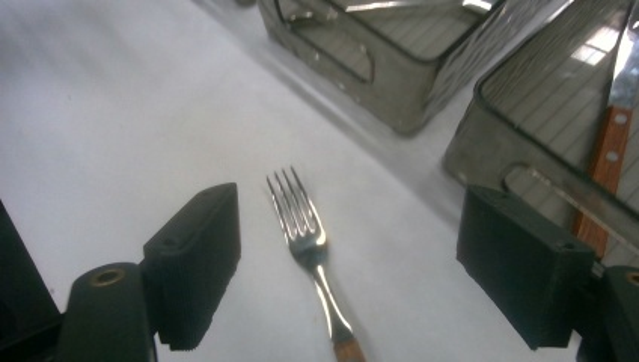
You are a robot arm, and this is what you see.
in the picture how much farther away the surface at column 553, row 17 is than the surface at column 171, row 257
A rough figure will do. Tell me briefly.
Roughly 8 cm.

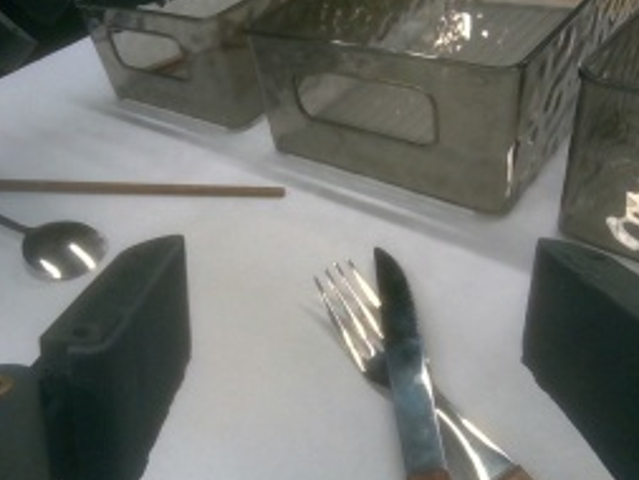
in the picture how much farther away the surface at column 473, row 390 is than the surface at column 175, row 365
A rough figure will do. Tell me briefly.
Roughly 11 cm.

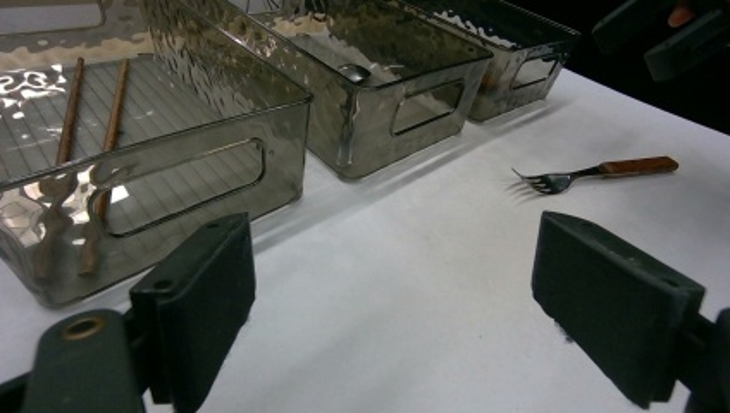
in the picture how much farther away the fork at column 639, row 167 is than the surface at column 486, row 379
A rough figure will do. Tell me briefly.
Roughly 16 cm.

